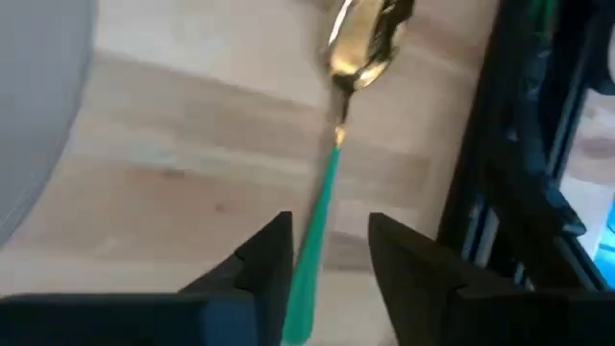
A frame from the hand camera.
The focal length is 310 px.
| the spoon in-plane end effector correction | right by 0.022 meters, then up by 0.072 meters |
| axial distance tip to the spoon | 0.087 meters |
